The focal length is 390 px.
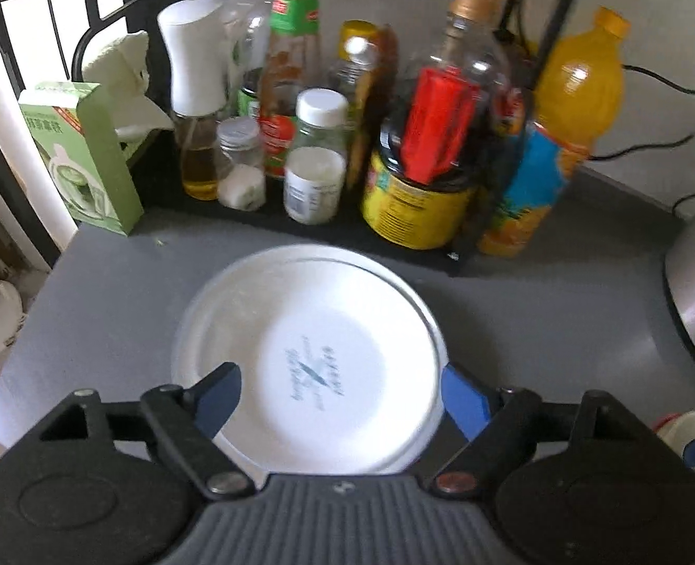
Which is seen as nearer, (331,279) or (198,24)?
(198,24)

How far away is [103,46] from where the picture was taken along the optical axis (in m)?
0.320

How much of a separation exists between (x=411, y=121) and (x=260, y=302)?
197mm

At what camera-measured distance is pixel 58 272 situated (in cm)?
33.3

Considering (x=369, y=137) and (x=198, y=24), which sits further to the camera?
(x=369, y=137)

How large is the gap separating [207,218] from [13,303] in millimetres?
1238

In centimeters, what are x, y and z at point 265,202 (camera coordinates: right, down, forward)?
(-8.8, -8.6, 40.4)

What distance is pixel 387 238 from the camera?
14.80 inches

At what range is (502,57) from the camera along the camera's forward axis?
0.808 feet

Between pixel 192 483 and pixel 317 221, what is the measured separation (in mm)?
346

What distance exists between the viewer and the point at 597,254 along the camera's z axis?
0.454m

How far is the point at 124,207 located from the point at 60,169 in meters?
0.084

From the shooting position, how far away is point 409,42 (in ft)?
1.284

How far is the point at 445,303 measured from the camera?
38.3 cm

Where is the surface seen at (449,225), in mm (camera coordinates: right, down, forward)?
(96, -54, 356)

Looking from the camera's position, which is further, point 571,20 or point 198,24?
point 571,20

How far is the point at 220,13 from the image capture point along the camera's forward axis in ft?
0.813

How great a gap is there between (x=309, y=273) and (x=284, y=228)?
0.258 ft

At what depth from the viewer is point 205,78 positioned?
0.291 m

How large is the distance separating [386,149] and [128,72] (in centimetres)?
32.1

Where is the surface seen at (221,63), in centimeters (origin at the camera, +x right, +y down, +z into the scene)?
(-11.3, -19.7, 29.7)
